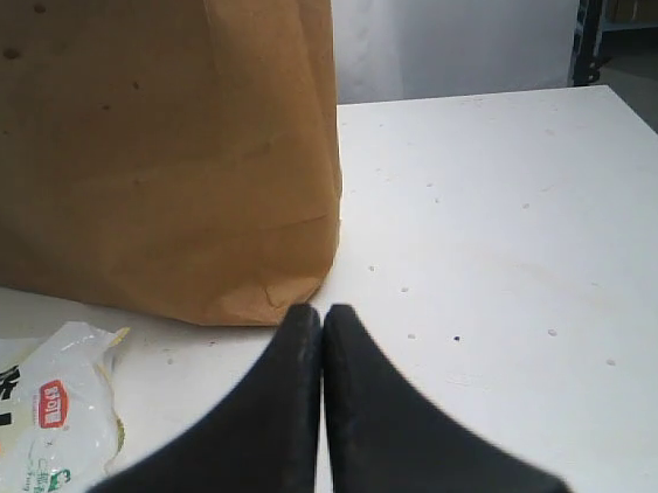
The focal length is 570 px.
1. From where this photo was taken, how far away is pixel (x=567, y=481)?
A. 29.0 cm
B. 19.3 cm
A
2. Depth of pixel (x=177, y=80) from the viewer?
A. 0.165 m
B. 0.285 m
B
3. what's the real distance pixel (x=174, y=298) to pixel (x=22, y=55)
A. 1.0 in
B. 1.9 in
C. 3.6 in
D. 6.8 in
D
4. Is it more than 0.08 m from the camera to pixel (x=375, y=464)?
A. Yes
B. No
B
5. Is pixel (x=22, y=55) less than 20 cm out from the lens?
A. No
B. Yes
A
